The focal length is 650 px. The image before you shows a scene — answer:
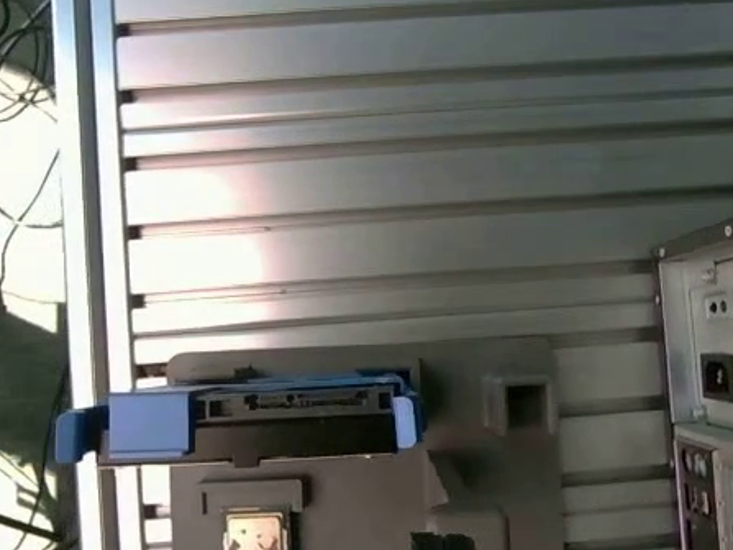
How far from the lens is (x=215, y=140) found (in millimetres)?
387

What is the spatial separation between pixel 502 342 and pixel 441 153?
115mm

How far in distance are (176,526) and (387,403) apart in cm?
20.5

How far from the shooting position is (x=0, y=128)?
1.27m

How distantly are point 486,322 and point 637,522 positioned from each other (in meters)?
0.14

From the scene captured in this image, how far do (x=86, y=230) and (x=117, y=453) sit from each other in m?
0.21

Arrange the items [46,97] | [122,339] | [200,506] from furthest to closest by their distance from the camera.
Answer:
[46,97], [122,339], [200,506]

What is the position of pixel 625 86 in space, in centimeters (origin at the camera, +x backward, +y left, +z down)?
(-38.1, -15.4, -11.2)

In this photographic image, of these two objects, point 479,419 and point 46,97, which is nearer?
point 479,419

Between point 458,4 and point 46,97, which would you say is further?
point 46,97

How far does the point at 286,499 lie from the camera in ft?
1.14

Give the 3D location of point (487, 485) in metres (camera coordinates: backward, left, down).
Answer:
(-0.355, -0.068, 0.118)

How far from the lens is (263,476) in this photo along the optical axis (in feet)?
1.17

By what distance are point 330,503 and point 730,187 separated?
29.5cm

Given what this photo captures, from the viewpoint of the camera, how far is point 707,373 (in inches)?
13.08

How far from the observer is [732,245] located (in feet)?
0.96

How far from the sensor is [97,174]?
0.39 m

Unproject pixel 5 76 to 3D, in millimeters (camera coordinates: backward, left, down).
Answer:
(-1279, 679, -373)

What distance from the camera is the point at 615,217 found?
373mm

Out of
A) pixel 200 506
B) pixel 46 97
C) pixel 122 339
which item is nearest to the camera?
pixel 200 506

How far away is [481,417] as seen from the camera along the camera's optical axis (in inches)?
14.14

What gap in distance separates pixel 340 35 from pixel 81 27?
151 mm
